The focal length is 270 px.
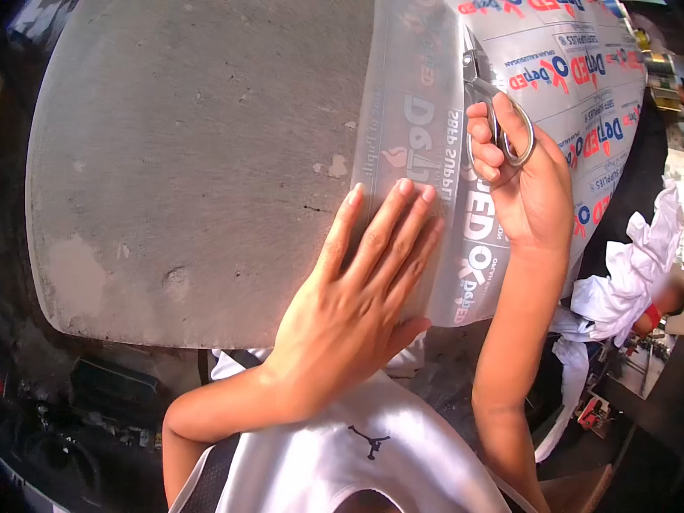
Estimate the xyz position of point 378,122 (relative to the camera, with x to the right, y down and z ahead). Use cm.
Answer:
(2.8, -10.4, 18.7)

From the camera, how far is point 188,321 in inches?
7.17

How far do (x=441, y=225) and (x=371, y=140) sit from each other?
0.317 feet

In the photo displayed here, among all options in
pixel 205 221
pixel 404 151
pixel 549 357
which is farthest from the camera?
pixel 549 357

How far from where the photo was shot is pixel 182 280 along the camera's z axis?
6.80 inches

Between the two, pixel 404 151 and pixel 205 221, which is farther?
pixel 404 151

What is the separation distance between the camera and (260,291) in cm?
19.6

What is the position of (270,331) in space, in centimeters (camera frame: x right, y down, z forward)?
(-5.9, 6.2, 20.7)

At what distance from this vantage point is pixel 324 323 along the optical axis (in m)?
0.188

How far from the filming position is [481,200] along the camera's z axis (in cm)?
23.8

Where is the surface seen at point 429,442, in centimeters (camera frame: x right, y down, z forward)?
(9.9, 21.5, 23.6)

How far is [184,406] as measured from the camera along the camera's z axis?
0.234 m

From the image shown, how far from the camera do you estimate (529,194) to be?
158mm

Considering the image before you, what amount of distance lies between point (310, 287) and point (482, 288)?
0.190 m

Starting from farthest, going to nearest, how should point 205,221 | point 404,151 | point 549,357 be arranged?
point 549,357 > point 404,151 > point 205,221

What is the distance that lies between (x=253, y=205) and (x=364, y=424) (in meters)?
0.284

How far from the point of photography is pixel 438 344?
132.2 centimetres

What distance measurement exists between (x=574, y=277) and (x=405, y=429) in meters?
0.463

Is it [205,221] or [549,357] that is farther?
[549,357]

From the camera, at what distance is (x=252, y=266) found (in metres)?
0.189

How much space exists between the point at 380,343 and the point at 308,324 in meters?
0.063

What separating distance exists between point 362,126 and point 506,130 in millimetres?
114
